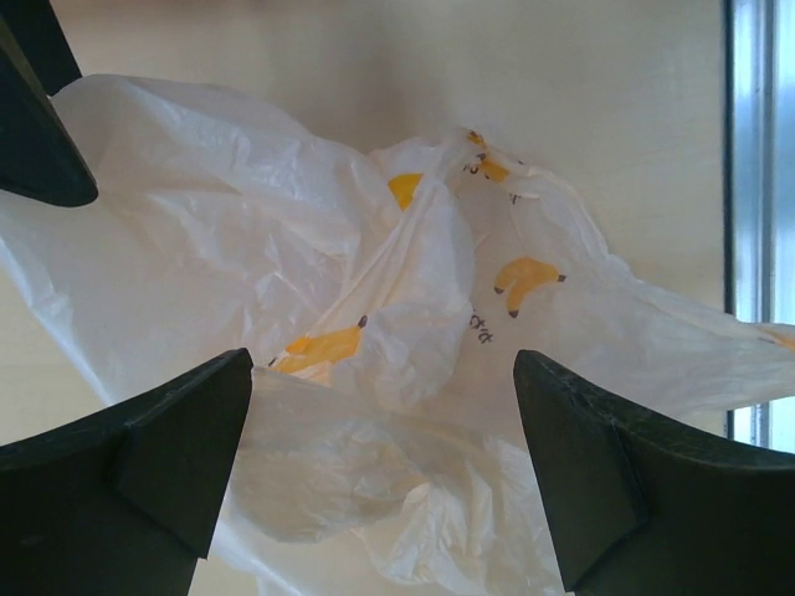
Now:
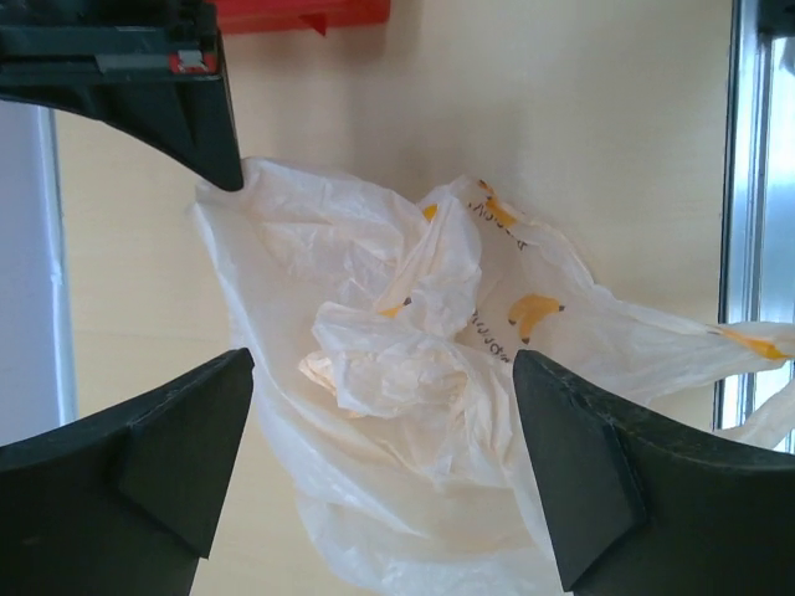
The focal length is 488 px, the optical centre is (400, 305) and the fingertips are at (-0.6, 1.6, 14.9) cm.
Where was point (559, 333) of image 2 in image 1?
[556, 308]
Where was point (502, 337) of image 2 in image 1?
[485, 307]
